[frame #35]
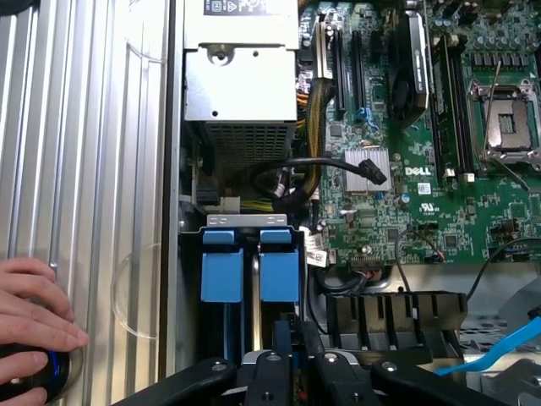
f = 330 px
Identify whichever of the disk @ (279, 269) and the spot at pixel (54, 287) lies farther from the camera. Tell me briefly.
the spot at pixel (54, 287)
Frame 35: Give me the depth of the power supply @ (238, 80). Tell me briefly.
About 18.8 cm from the camera.
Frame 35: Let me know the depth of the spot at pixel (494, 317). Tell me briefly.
The camera is 33.2 cm from the spot at pixel (494, 317).
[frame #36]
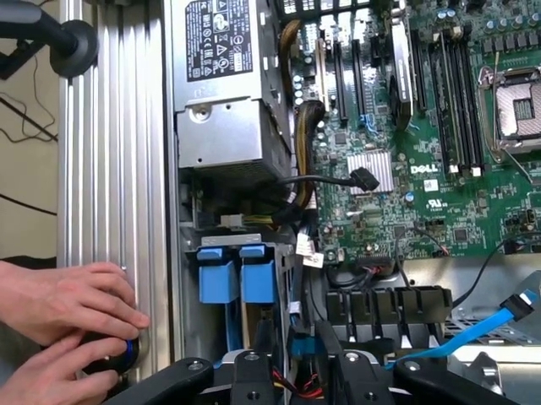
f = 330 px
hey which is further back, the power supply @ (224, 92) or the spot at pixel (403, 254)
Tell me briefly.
The spot at pixel (403, 254) is the farther one.
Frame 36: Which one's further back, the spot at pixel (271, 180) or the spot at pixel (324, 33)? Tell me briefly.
the spot at pixel (324, 33)
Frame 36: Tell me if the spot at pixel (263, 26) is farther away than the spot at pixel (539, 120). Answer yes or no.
no
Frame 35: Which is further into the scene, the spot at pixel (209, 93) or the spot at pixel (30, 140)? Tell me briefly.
The spot at pixel (30, 140) is further.
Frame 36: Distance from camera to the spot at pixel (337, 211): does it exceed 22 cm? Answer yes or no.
yes
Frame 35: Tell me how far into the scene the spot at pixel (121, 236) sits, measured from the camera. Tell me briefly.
34.0 cm.
